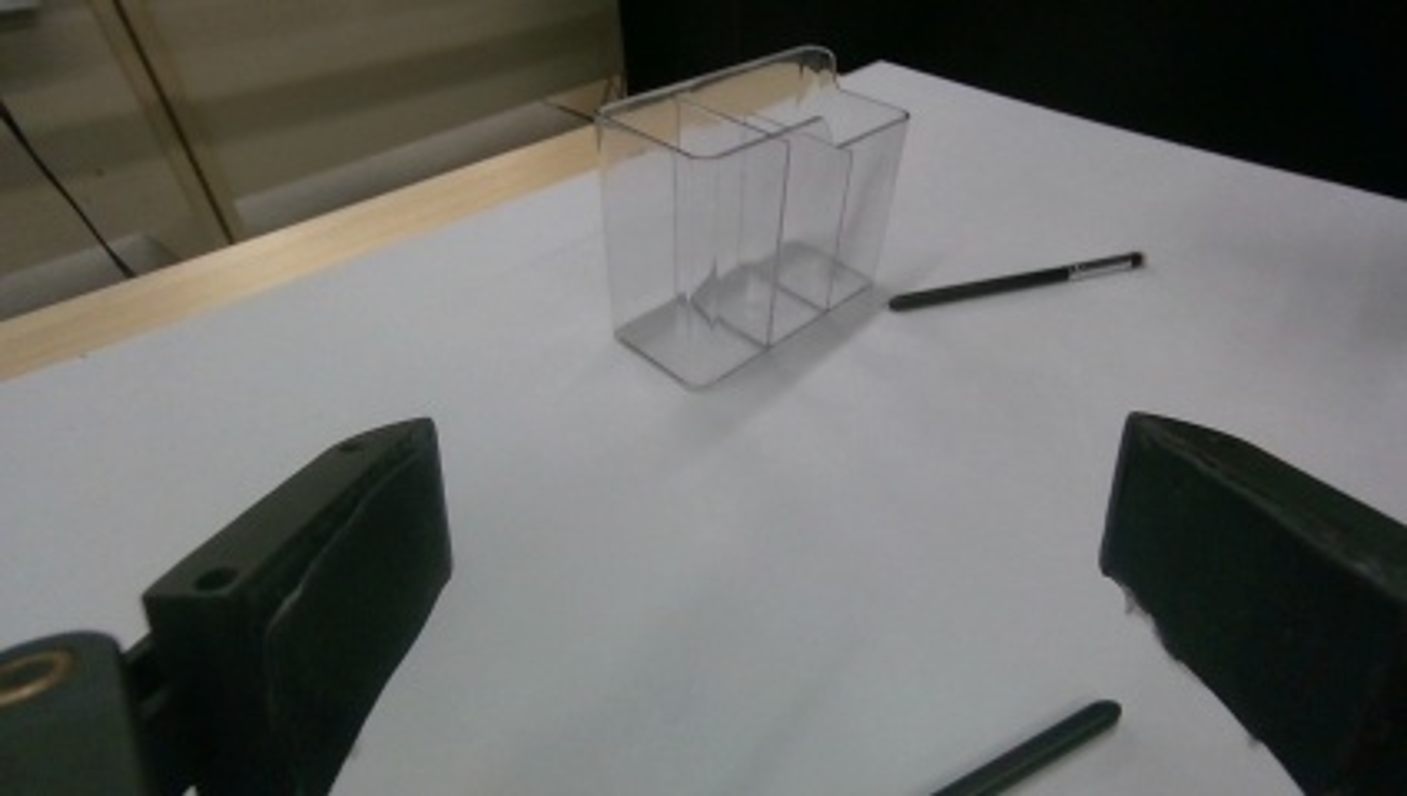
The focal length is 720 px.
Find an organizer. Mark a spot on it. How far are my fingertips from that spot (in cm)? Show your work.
Where the fingertips would meet: at (765, 446), depth ~ 11.4 cm
Organizer: at (748, 154), depth ~ 24.2 cm
Forward = object depth - fingertip depth = 24.2 - 11.4 = 12.8 cm
Right of the fingertips ~ 0.5 cm
Down from the fingertips ~ -9.0 cm
Straight-line distance = sqrt(forward**2 + right**2 + down**2) = sqrt(12.8**2 + 0.5**2 + (-9.0)**2) = 15.7 cm
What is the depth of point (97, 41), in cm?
105.2
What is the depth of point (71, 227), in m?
1.122
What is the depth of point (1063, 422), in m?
0.289
